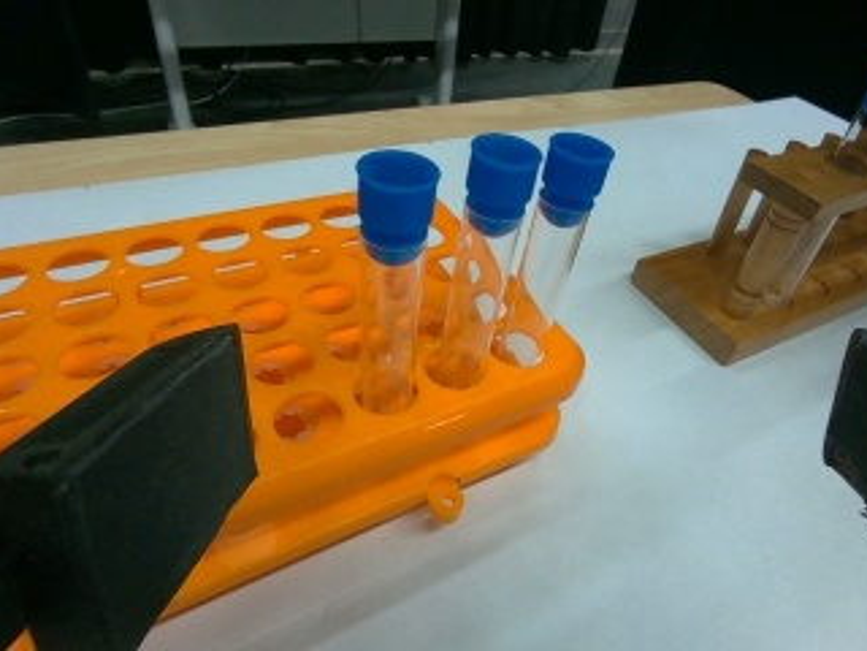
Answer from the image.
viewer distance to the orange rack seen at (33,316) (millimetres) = 171
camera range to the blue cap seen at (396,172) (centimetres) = 12
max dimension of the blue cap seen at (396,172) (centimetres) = 2
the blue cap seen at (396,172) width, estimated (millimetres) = 14
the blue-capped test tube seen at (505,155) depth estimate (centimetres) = 13
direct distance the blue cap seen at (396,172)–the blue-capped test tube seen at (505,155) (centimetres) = 3
